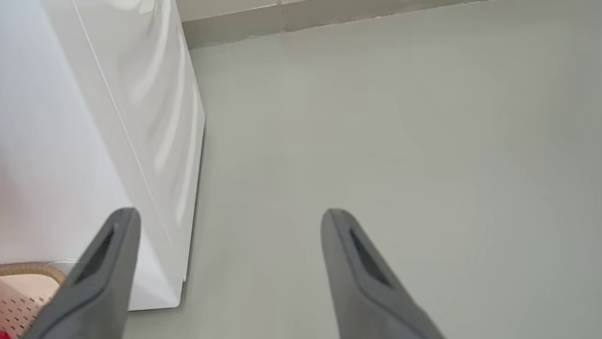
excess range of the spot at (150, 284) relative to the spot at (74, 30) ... 0.176 m
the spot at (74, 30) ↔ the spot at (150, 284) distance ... 0.304 m
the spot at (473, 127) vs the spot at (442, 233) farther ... the spot at (473, 127)
